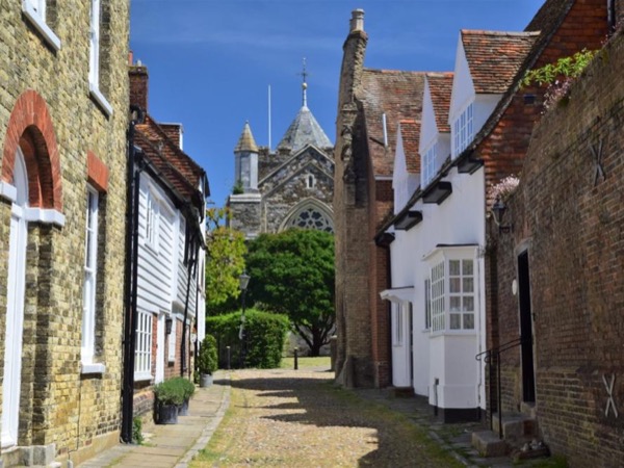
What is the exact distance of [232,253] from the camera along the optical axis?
127 ft

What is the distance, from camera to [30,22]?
343 inches

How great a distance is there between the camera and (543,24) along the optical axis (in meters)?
20.8

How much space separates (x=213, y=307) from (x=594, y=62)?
48771 mm

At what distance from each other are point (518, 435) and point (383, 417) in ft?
22.1

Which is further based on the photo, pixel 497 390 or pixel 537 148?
pixel 497 390

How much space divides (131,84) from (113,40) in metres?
11.9

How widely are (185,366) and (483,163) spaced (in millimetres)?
12938

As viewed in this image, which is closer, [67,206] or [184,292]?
[67,206]

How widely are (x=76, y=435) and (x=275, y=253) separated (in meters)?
55.1

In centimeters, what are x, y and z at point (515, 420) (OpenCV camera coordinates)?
(285, 262, 1298)

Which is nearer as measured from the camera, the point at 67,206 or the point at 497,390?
the point at 67,206

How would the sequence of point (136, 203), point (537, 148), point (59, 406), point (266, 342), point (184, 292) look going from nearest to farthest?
point (59, 406), point (537, 148), point (136, 203), point (184, 292), point (266, 342)

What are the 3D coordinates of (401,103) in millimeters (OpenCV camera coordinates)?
(3155, -4577, 32469)

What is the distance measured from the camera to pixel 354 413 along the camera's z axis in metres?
20.3

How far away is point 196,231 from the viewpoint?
2650 cm

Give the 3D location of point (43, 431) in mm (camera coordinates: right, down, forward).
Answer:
(-2724, 1997, 9383)

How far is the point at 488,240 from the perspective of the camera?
652 inches

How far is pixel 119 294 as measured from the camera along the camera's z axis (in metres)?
13.2

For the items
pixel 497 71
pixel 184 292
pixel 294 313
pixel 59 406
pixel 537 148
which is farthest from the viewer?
pixel 294 313

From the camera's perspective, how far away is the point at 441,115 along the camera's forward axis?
22.1 m

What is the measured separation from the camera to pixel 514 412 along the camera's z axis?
14609 millimetres

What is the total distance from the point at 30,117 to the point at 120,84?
179 inches
